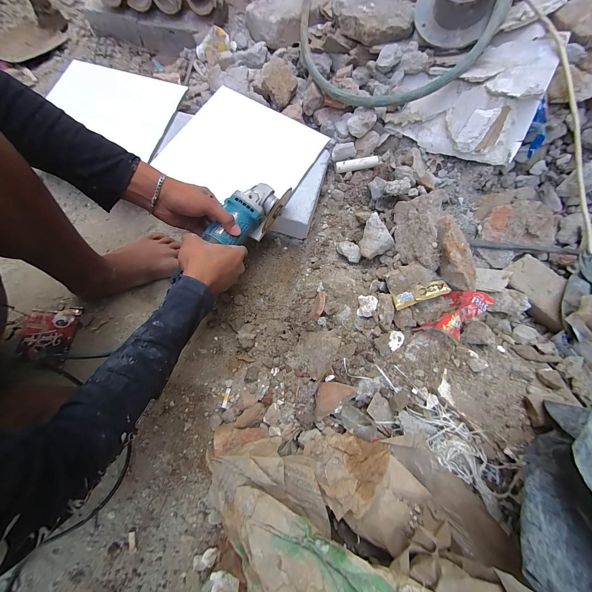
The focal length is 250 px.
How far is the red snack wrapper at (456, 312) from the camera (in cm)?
40.9
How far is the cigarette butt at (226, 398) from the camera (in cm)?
49.6
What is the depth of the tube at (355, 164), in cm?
57.1
